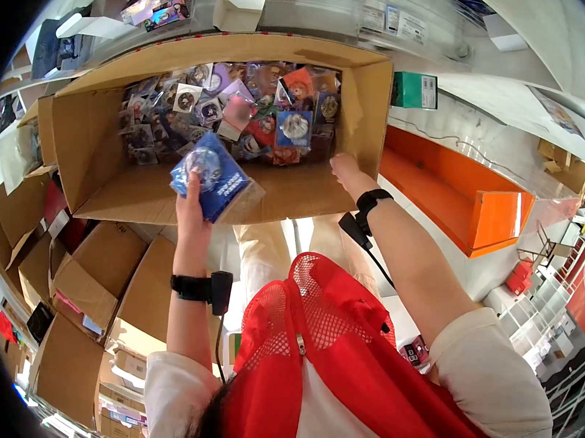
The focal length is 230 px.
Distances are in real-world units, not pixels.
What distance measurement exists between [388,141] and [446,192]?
0.914 feet

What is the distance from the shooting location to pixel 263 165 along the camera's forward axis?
2.405 feet

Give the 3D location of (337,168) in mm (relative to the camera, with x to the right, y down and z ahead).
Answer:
(87, -99, 424)

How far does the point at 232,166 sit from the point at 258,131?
0.367 metres

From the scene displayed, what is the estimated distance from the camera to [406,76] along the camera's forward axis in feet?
1.260

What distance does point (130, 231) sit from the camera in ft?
3.372

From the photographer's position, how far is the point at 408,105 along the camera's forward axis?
42.7cm

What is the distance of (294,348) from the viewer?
255 millimetres

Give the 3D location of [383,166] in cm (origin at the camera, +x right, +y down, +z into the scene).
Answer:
(30.8, -18.0, 71.1)

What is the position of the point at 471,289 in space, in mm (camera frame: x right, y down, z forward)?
(2012, 820, 1869)

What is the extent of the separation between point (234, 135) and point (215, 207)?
0.394 m

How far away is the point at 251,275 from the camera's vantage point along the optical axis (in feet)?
1.951

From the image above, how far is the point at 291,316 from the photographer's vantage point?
32.6 cm

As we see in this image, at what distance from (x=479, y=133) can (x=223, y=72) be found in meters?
1.418

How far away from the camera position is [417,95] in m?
0.413

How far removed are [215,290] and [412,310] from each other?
0.895ft

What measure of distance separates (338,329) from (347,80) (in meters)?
0.655

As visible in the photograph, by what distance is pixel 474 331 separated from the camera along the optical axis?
13.1cm
